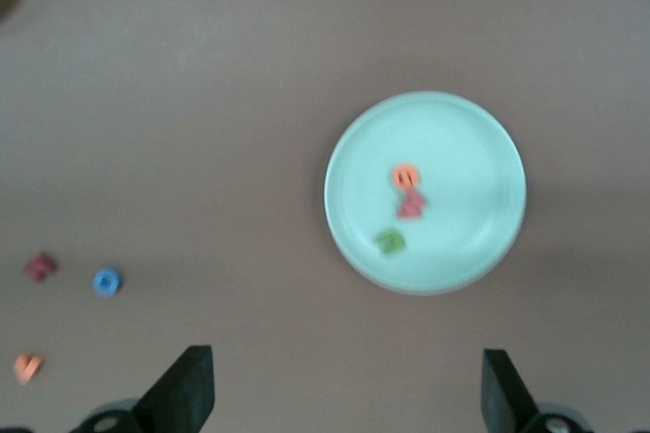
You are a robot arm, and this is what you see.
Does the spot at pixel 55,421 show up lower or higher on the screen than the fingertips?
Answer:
lower
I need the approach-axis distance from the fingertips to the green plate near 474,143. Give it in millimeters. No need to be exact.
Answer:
302
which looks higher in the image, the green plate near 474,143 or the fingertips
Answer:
the green plate near 474,143
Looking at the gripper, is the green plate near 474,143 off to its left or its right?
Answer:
right
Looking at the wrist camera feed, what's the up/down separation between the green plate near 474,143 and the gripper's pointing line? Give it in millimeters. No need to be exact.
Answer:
up by 74
